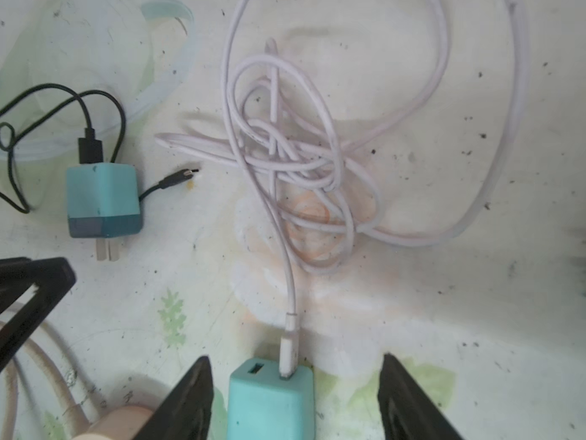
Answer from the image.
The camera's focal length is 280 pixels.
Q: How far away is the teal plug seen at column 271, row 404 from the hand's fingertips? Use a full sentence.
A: The gap from the gripper tips to the teal plug seen at column 271, row 404 is around 0.059 m.
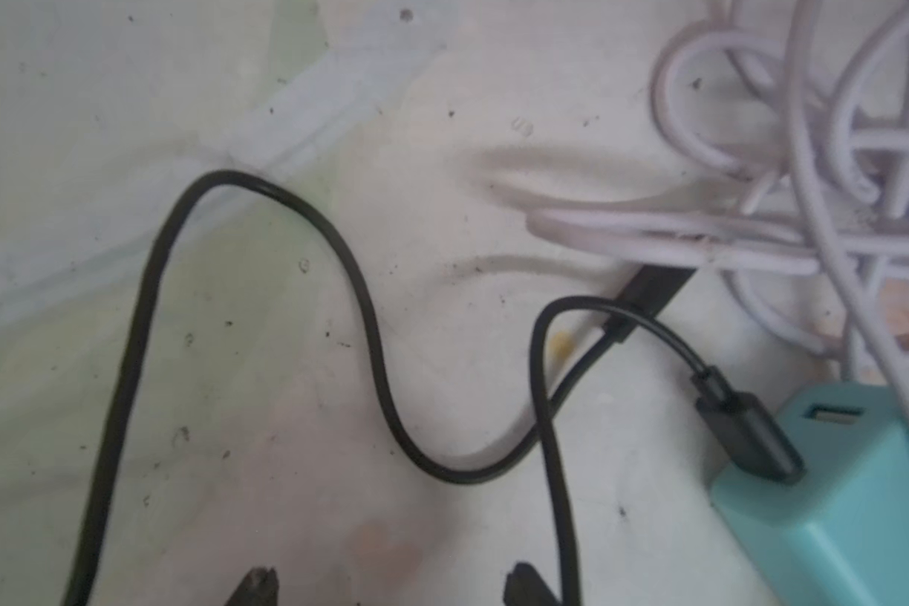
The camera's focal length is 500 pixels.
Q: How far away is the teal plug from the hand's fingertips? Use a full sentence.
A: The gap from the gripper tips to the teal plug is around 0.088 m.
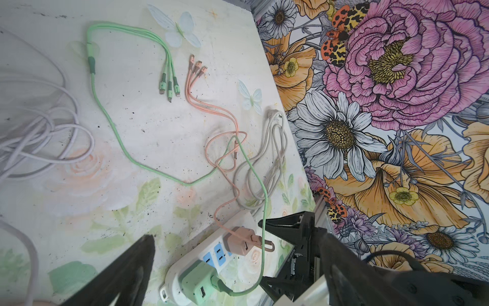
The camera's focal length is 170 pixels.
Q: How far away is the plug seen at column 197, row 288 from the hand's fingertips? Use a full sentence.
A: The gap from the gripper tips to the plug seen at column 197, row 288 is around 0.182 m.
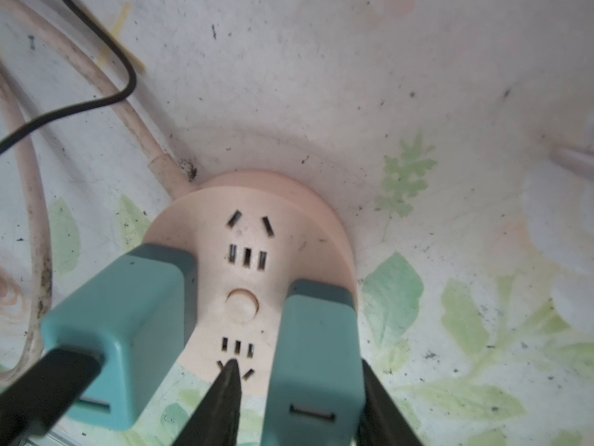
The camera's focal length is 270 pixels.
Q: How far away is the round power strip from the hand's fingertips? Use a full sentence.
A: The gap from the gripper tips to the round power strip is around 0.047 m.
